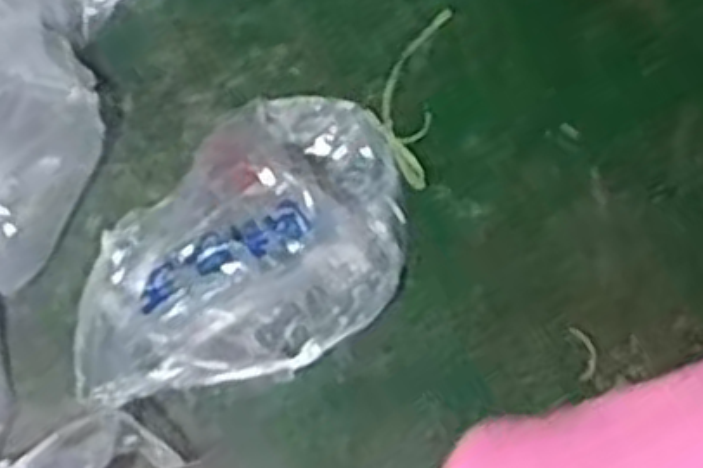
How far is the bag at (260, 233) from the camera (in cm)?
104.4
